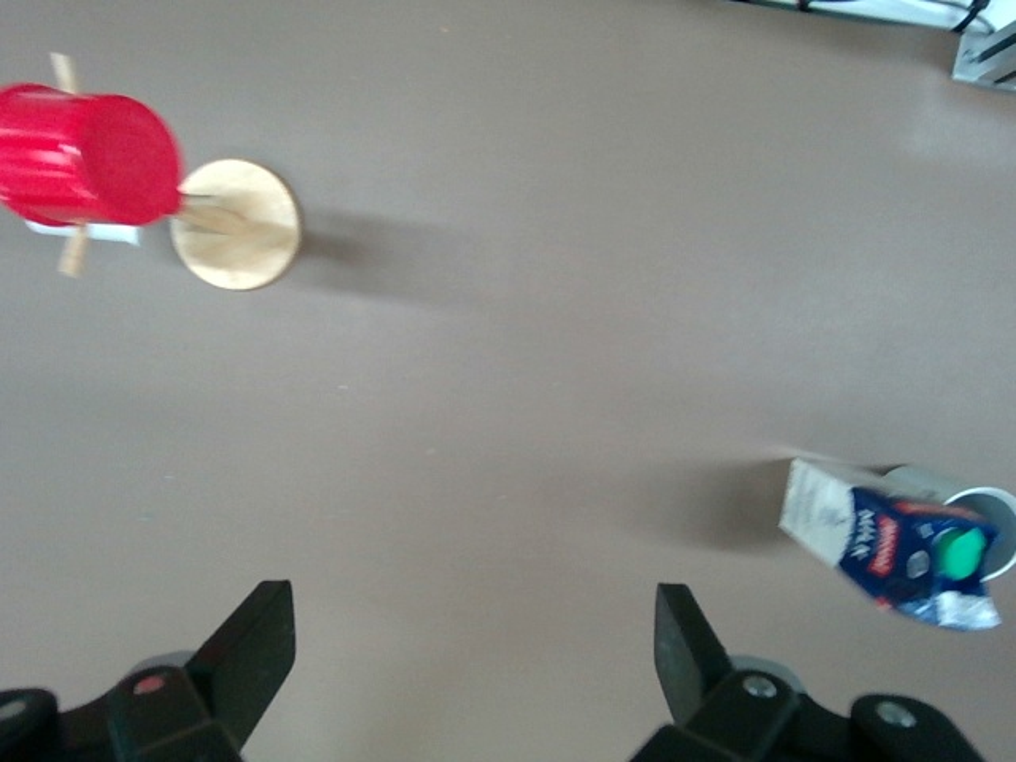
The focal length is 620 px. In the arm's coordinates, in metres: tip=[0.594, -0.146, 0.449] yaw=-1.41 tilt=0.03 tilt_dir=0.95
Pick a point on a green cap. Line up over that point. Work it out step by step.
Green cap: pixel (958, 546)
Spot straight below the gripper: (514, 420)
Offset right in the picture ≈ 0.308 m
Offset up in the picture ≈ -0.070 m
Picture right, in the arm's axes = (cos(yaw), sin(yaw)) = (cos(-1.41), sin(-1.41)) = (0.160, -0.987)
Picture up, in the arm's axes = (-sin(yaw), cos(yaw)) = (0.987, 0.160)
Move = offset right × picture right + offset up × picture up = 0.308 × (0.160, -0.987) + (-0.070) × (0.987, 0.160) = (-0.020, -0.315) m
Goal = tip + move = (0.594, -0.146) + (-0.020, -0.315) = (0.574, -0.461) m
Distance to move = √((-0.020)² + (-0.315)²) = 0.316 m
Already lined up (within 0.02 m)? 0.316 ≥ 0.02, so no
